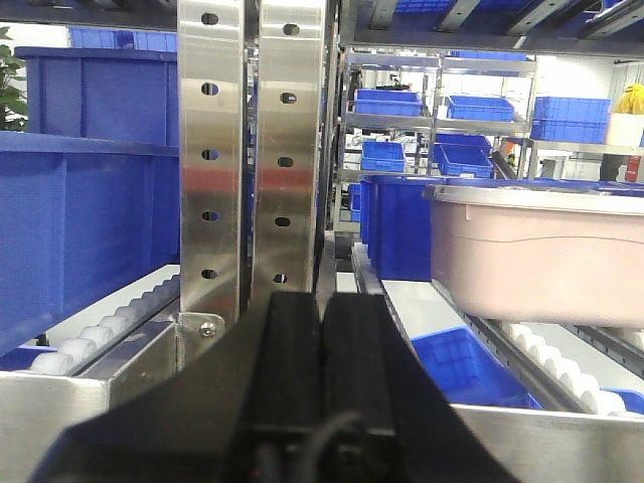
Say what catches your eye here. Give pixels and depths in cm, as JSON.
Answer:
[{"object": "white bin", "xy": [542, 247], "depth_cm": 53.6}]

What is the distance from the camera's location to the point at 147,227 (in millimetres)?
610

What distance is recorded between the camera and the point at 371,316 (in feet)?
0.335

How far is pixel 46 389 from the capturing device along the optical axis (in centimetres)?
28.2

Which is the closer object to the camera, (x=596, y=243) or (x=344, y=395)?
(x=344, y=395)

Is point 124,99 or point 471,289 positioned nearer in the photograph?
point 471,289

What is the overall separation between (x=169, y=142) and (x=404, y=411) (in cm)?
79.5

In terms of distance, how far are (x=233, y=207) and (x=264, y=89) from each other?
0.092 m

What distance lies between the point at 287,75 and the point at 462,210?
27.9cm

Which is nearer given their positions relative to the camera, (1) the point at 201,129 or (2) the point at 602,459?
(2) the point at 602,459

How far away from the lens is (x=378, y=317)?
10.2 cm

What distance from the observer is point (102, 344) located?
1.202 ft

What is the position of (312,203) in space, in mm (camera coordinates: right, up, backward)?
(0, 12, -393)

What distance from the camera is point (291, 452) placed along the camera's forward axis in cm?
6.9

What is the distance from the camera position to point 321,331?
0.099m

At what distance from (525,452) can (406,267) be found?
0.514 meters

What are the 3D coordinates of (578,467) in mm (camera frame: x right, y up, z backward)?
(157, -147, -297)

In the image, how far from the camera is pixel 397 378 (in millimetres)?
83
